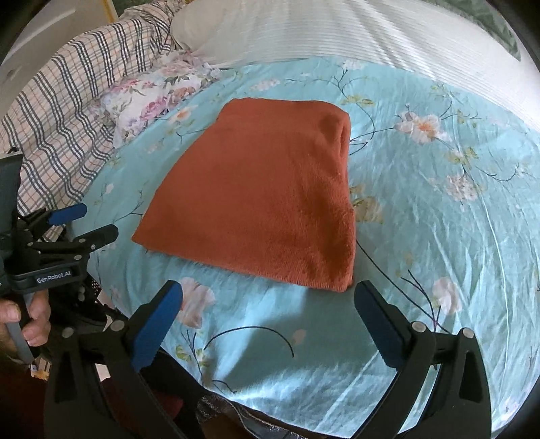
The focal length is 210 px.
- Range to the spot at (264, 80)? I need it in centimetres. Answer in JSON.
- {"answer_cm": 45.8}
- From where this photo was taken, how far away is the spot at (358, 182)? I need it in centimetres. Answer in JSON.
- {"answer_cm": 22.6}
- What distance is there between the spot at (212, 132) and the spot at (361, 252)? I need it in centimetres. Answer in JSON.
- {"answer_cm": 27.2}
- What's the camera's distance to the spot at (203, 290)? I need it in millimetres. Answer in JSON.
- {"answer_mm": 184}
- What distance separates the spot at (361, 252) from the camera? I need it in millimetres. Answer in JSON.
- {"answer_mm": 172}
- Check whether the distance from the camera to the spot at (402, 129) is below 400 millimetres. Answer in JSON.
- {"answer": true}
